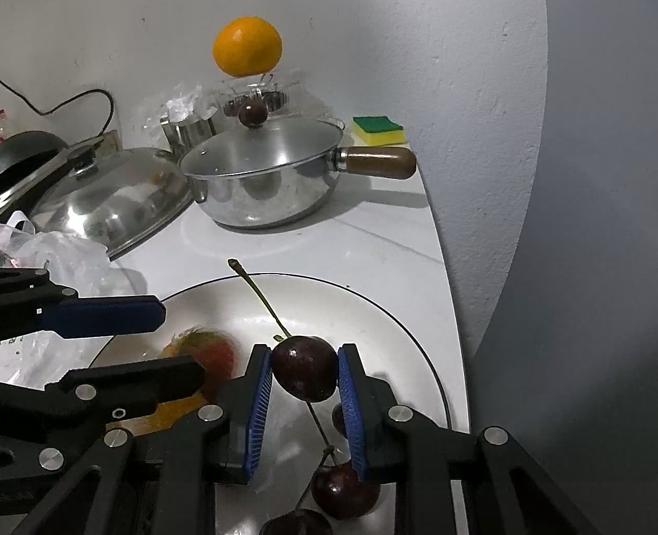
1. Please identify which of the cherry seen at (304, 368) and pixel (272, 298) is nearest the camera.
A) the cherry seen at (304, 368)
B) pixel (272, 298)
A
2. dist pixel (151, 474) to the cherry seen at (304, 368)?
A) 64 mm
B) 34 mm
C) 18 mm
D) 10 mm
A
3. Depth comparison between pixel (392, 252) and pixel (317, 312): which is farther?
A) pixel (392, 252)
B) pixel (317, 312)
A
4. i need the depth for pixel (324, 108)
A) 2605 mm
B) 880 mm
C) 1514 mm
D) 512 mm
D
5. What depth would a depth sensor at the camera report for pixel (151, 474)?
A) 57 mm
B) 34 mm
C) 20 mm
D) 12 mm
A
